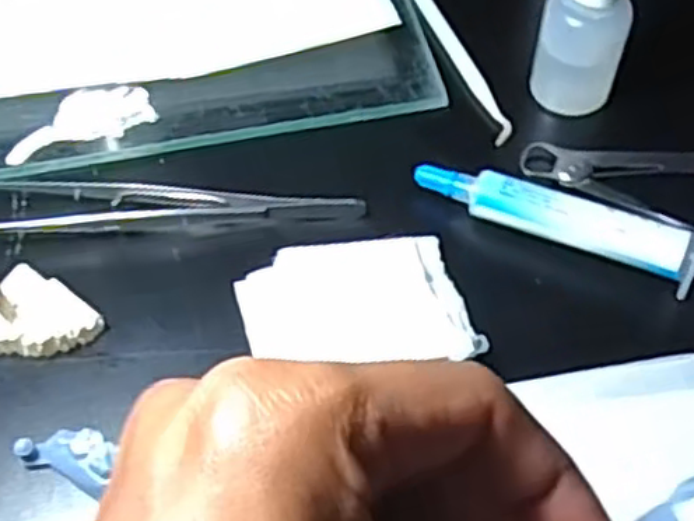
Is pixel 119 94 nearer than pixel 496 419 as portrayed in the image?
No

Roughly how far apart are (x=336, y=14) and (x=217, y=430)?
26.7cm

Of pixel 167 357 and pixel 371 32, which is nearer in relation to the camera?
pixel 167 357

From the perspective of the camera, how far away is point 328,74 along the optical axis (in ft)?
1.19

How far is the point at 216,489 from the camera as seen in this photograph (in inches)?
5.27

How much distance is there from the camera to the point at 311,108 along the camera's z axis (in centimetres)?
35.3

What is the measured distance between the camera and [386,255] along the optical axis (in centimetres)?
30.3

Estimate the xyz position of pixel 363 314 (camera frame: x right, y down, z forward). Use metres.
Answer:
(0.005, 0.018, 0.295)

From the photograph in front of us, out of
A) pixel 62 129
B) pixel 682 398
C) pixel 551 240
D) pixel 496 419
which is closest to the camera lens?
pixel 496 419

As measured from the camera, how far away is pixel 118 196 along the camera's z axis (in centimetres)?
32.2

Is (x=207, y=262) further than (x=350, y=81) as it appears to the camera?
No

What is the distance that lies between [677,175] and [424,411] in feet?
0.70

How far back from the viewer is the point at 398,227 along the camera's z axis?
31.8 cm

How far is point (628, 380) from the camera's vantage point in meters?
0.27

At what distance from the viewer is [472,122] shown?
34.9 cm

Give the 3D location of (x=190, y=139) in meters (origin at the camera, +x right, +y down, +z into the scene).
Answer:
(-0.059, -0.046, 0.342)

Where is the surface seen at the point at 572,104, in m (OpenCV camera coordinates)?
(0.088, -0.061, 0.353)

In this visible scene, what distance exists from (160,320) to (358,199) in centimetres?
8.2

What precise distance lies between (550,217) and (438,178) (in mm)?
42

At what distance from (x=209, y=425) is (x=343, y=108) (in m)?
0.23

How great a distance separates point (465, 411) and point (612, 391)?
12.9 cm

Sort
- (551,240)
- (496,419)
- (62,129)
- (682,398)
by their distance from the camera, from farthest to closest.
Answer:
(62,129) > (551,240) > (682,398) > (496,419)

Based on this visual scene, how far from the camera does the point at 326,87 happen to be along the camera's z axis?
359 millimetres
